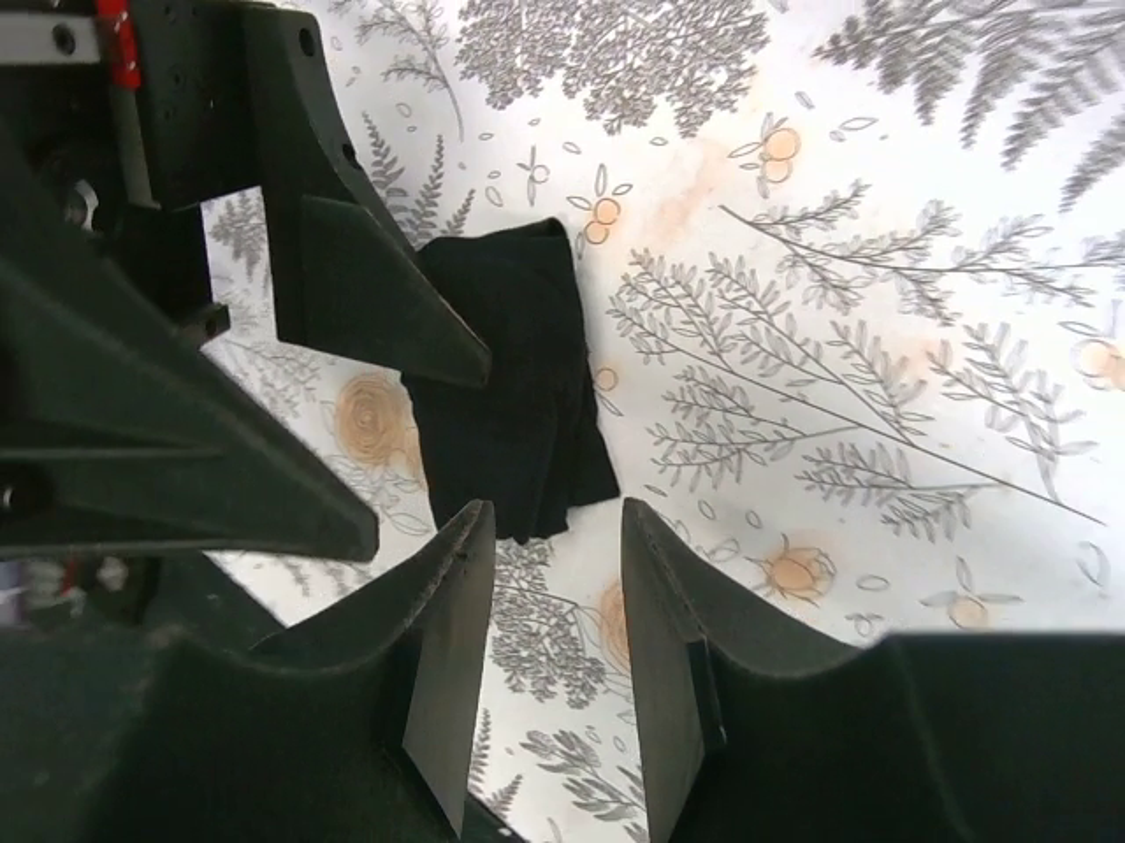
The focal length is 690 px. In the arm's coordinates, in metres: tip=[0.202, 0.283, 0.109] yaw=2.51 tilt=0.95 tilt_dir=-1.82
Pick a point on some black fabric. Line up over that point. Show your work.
Black fabric: at (517, 443)
Spot straight below the gripper: (690, 482)
Gap right in the picture ≈ -0.052 m
Gap up in the picture ≈ 0.012 m
Picture right, in the arm's axes = (cos(yaw), sin(yaw)) = (cos(2.51), sin(2.51)) = (-0.807, 0.590)
Picture up, in the arm's axes = (-sin(yaw), cos(yaw)) = (-0.590, -0.807)
Move = gap right · picture right + gap up · picture up = -0.052 · (-0.807, 0.590) + 0.012 · (-0.590, -0.807) = (0.035, -0.040) m
Goal = tip + move = (0.202, 0.283) + (0.035, -0.040) = (0.237, 0.243) m
Length of the move = √(0.035² + (-0.040)²) = 0.053 m
Lined up already (within 0.02 m)? 0.053 ≥ 0.02, so no
